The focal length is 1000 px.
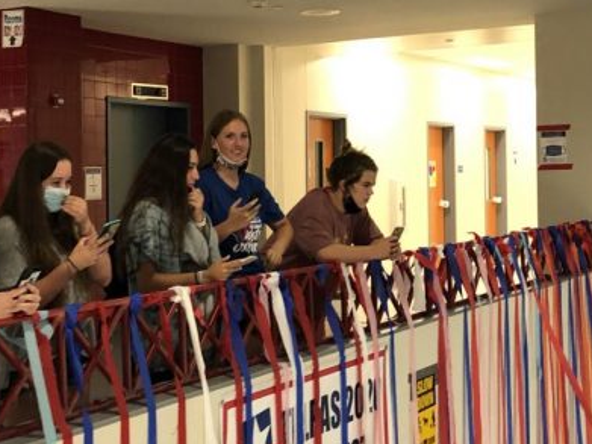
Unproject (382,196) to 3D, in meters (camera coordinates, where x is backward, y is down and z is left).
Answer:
(-10.93, -0.28, -0.93)

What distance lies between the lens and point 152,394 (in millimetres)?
2805

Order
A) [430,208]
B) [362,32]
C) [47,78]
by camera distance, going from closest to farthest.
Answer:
[47,78], [362,32], [430,208]

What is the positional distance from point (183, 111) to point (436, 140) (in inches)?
187

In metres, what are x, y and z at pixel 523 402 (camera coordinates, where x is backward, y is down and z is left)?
(-5.41, 0.95, -1.20)

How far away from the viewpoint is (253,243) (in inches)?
166

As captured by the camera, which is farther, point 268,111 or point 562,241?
point 268,111

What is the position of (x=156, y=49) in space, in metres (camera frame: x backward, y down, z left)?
(-7.97, -1.39, 1.13)

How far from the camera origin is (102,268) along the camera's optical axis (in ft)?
11.1

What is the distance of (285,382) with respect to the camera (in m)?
3.44

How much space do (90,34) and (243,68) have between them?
1.64 metres

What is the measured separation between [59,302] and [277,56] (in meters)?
5.64

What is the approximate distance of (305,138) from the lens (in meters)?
9.21

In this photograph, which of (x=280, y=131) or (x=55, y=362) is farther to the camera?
(x=280, y=131)

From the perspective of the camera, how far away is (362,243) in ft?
15.5

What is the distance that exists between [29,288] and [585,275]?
4.87 meters

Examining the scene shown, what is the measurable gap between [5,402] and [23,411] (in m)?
0.42

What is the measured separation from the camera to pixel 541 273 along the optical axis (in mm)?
5758

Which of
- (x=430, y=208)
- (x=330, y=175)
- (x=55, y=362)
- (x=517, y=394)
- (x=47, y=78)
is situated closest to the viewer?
(x=55, y=362)

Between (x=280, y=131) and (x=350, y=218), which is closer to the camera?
(x=350, y=218)

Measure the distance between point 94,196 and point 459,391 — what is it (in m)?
3.50

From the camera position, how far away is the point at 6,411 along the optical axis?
2495 mm

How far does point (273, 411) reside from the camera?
337cm
